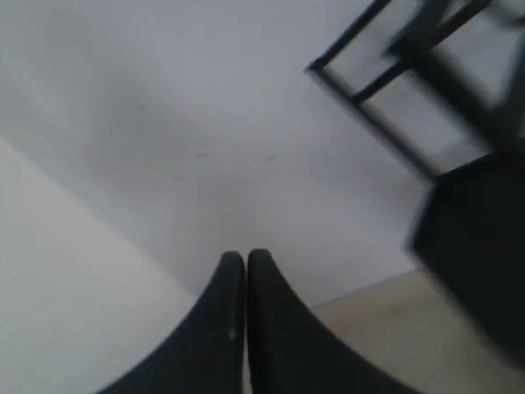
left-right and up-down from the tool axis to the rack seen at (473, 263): 20.4 cm to the right; 14.1 cm down.
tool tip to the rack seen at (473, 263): 33.4 cm.
